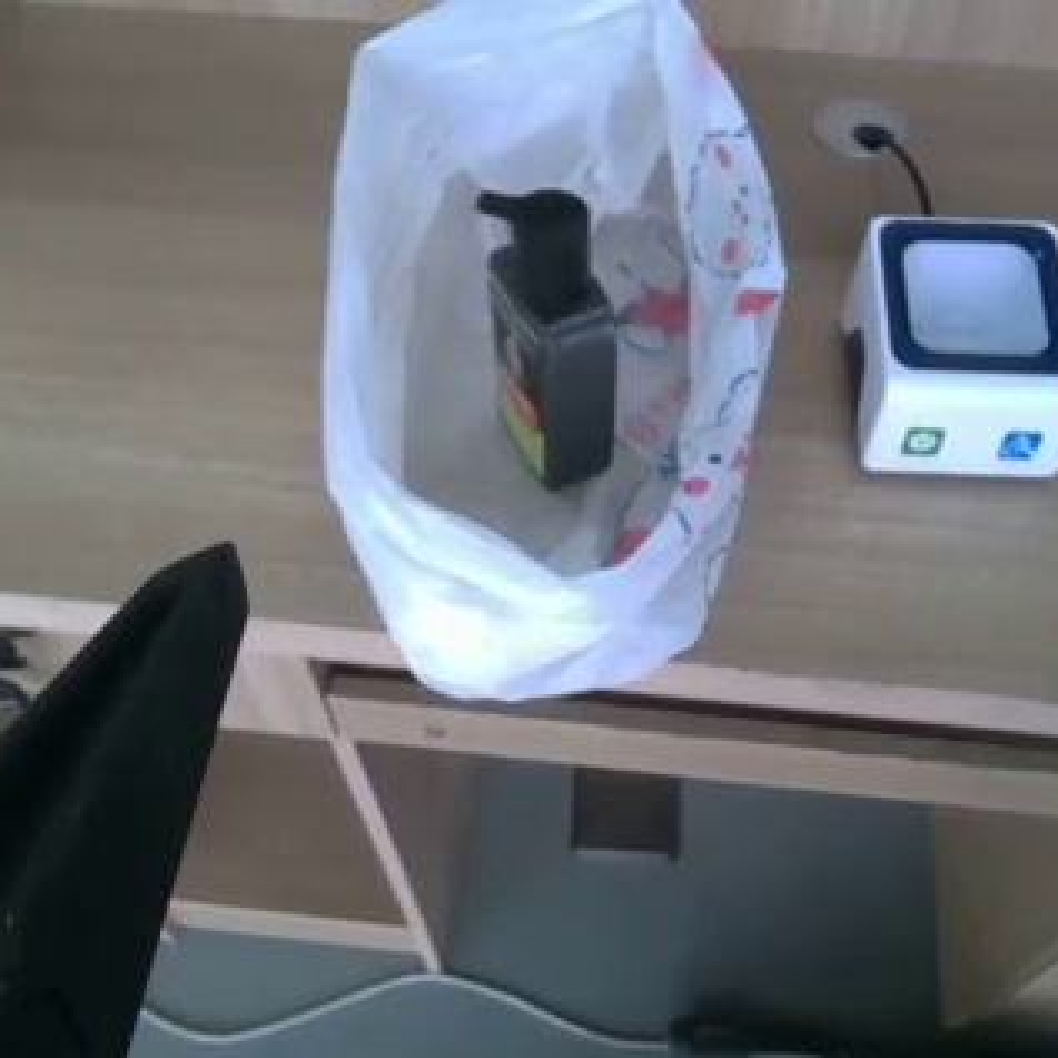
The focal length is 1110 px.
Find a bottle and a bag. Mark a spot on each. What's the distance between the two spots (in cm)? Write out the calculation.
Bottle: pixel (555, 335), depth ≈ 45.0 cm
Bag: pixel (542, 585), depth ≈ 40.0 cm
Difference in the image plane ≈ 10.4 cm
Depth difference = 45.0 − 40.0 = 5.0 cm
Straight-line distance = √(difference in the image plane² + depth difference²) = √(10.4² + 5.0²) = 11.5 cm
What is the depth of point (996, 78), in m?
0.717
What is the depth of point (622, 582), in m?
0.414
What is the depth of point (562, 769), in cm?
123.8
